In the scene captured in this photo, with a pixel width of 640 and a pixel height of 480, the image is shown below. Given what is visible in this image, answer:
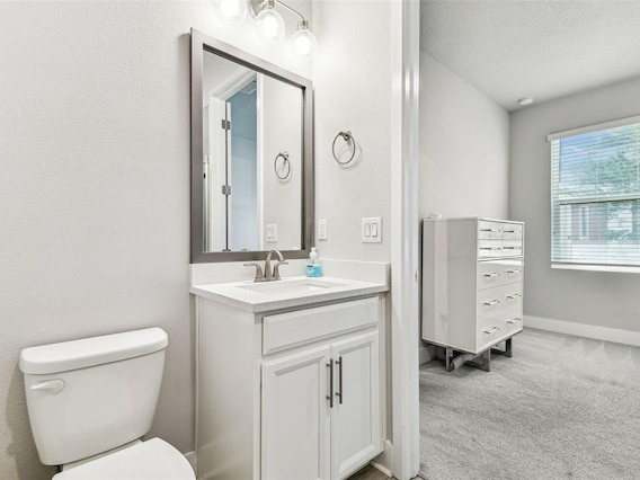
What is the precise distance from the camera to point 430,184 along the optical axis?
293cm

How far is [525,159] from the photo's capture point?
13.2ft

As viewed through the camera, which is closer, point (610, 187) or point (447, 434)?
point (447, 434)

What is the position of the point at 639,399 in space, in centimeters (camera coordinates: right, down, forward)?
(210, 105, 226)

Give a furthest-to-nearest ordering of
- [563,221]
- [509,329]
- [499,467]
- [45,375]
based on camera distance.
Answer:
1. [563,221]
2. [509,329]
3. [499,467]
4. [45,375]

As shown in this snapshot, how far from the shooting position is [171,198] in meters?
1.46

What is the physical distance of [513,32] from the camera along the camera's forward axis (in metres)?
2.58

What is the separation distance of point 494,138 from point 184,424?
3973 mm

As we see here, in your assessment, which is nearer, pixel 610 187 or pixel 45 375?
pixel 45 375

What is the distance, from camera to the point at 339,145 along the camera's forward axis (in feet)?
5.94

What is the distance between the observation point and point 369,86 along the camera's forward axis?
166cm

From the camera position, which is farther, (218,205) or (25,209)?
(218,205)

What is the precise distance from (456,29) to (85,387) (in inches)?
122

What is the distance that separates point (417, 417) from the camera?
1.57m

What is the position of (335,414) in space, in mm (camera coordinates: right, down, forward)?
(59, 690, 1341)

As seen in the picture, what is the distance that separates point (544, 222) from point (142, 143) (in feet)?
13.6

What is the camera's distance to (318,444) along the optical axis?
1.29 metres

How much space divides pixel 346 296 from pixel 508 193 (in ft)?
11.8

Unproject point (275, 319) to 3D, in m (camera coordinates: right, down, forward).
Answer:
(-0.16, 0.28, 1.18)

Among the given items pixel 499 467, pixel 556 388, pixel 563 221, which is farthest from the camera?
pixel 563 221

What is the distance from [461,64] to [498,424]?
2.86 meters

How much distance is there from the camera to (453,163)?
3.18 meters

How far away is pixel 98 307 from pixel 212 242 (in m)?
0.52
